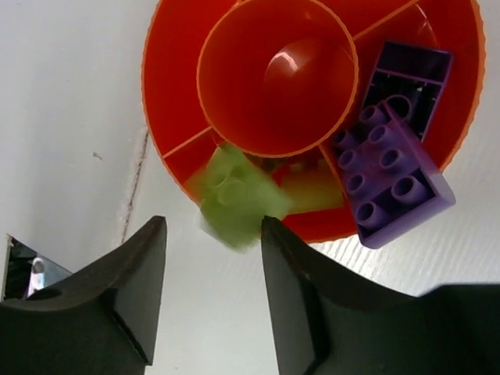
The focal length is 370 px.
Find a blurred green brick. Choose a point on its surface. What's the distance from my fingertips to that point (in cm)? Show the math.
Where the fingertips would meet: pixel (212, 226), depth ~ 14.9 cm
Blurred green brick: pixel (236, 196), depth ~ 15.3 cm
Forward = object depth - fingertip depth = 15.3 - 14.9 = 0.4 cm
Right of the fingertips ~ 1.0 cm
Down from the fingertips ~ -1.2 cm
Straight-line distance = sqrt(forward**2 + right**2 + down**2) = sqrt(0.4**2 + 1.0**2 + (-1.2)**2) = 1.6 cm
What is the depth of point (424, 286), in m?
0.24
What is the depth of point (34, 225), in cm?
36.0
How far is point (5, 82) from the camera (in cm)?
34.2
